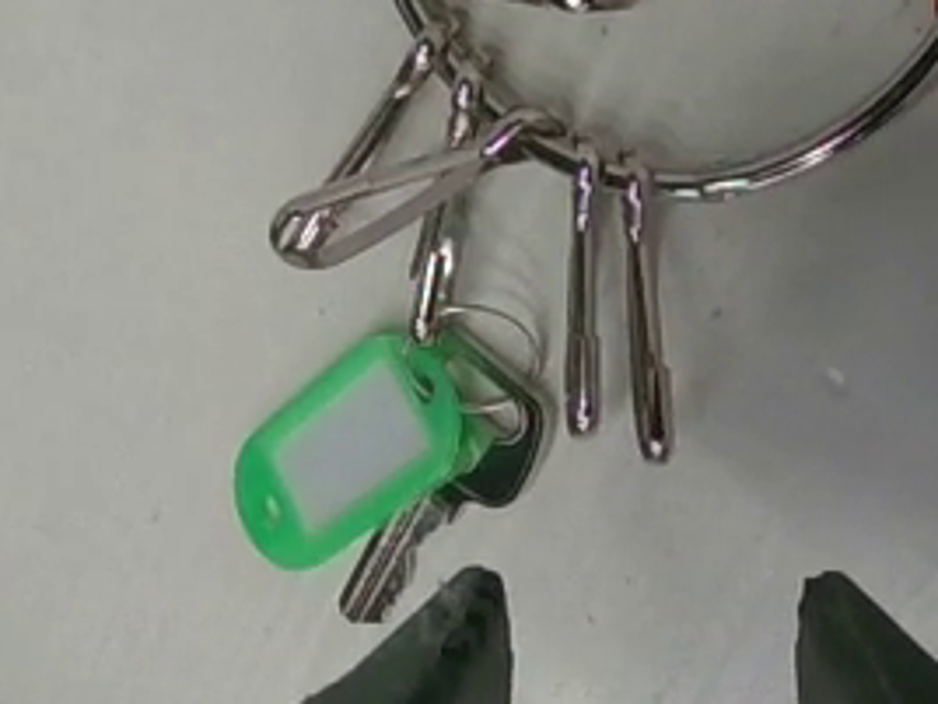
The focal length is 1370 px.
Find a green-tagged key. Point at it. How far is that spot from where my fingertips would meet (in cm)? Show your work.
Where the fingertips would meet: pixel (653, 602), depth: about 14.9 cm
Green-tagged key: pixel (376, 432), depth: about 19.5 cm
Ahead = object depth - fingertip depth = 19.5 - 14.9 = 4.6 cm
Right of the fingertips: about -4.0 cm
Down from the fingertips: about -1.9 cm
Total distance = sqrt(ahead^2 + right^2 + down^2) = sqrt(4.6^2 + (-4.0)^2 + (-1.9)^2) = 6.4 cm
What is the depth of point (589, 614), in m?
0.195
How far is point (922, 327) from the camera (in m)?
0.164
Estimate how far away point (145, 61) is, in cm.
19.4
